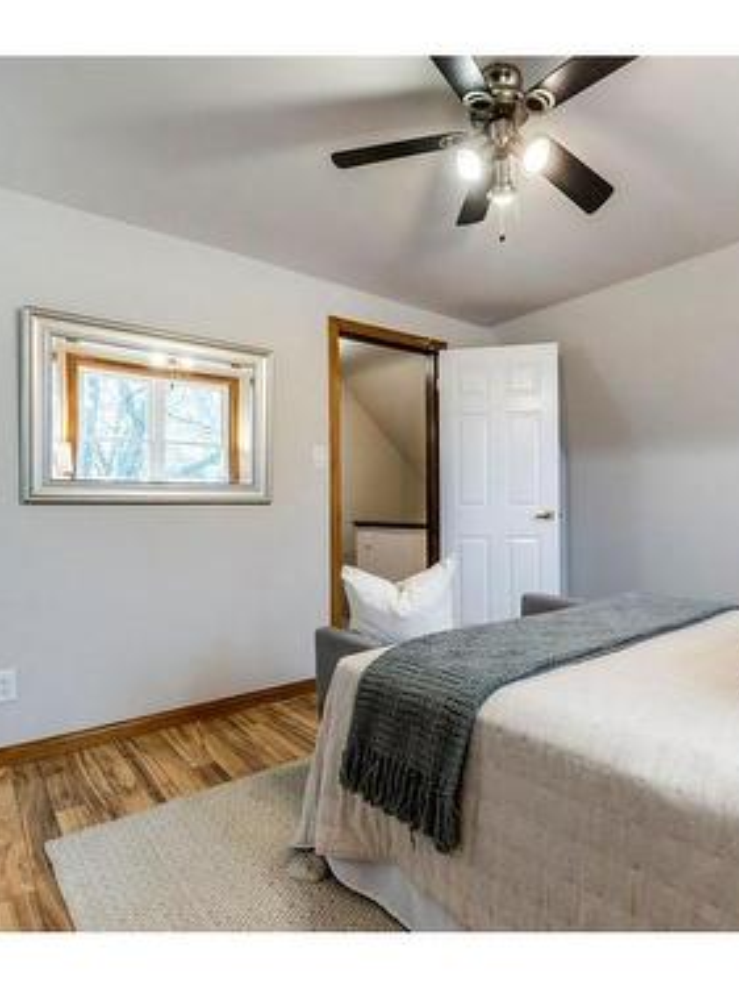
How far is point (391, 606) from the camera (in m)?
1.880
